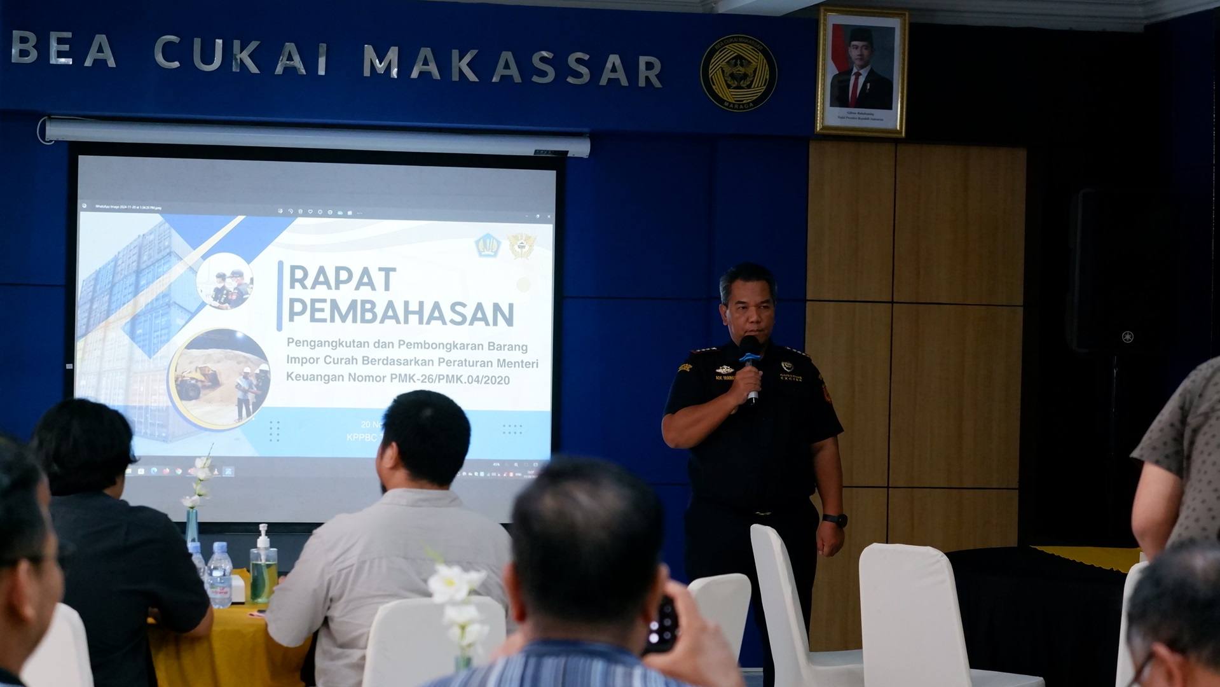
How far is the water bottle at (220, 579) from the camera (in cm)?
680.0
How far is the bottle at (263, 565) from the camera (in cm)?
688.0
